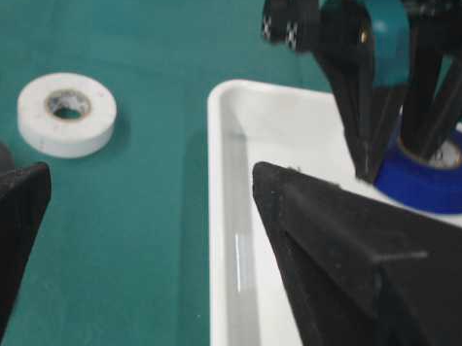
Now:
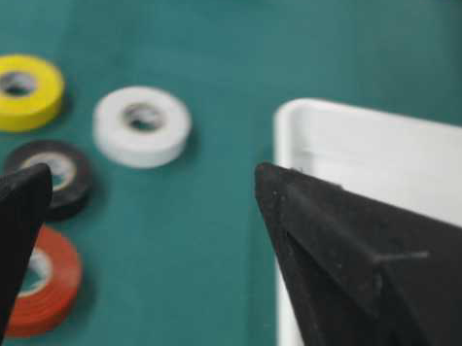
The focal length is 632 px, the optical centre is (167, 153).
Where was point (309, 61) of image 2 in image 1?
[243, 43]
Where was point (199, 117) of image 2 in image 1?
[126, 101]
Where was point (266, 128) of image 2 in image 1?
[198, 113]
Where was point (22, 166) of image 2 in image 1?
out of view
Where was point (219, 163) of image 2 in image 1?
[150, 150]
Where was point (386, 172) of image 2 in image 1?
[322, 153]
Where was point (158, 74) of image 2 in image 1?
[84, 60]
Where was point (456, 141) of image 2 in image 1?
hidden
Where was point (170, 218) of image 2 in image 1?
[98, 209]
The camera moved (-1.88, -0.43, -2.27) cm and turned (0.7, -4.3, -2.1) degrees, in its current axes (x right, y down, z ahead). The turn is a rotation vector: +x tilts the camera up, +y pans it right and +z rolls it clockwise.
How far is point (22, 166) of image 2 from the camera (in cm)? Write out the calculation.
Same point in image 1: out of view, so can't triangulate
Estimated depth ≈ 45.5 cm
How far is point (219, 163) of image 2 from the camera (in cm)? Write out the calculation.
Same point in image 1: (150, 150)
Lens distortion: small
Corrected for the turn = (150, 150) rotated by (-0.7, 4.3, 2.1) degrees = (197, 158)
Parallax in x = 197 − 219 = -22 px
Pixels from centre = 197 − 167 = 30 px
Depth = (focal length × move right − pixels from centre × move ahead) ÷ parallax = (632 × (-1.88) − 30 × (-2.27)) ÷ (-22) = (-1188.16 − (-68.1)) ÷ (-22) = -1120.06 ÷ (-22) = 50.9 cm
